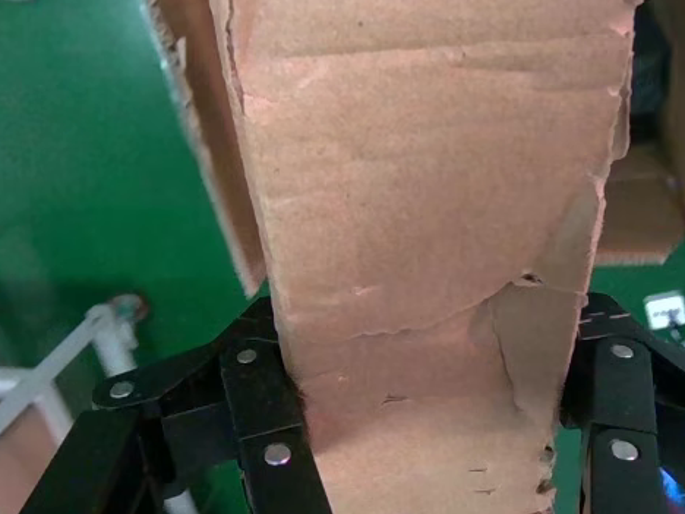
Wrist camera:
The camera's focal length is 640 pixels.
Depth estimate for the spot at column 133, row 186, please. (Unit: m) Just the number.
1.39
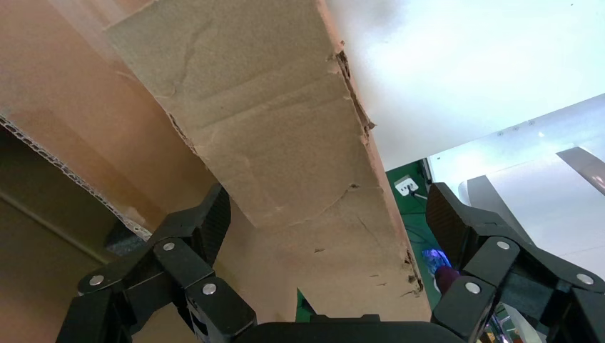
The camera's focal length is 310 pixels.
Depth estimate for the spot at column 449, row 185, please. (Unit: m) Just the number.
0.85
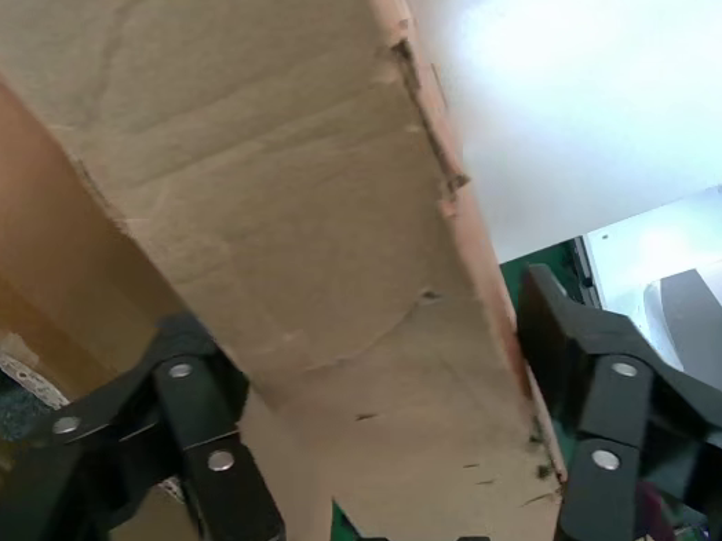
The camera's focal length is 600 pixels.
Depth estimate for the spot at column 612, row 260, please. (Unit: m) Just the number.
0.83
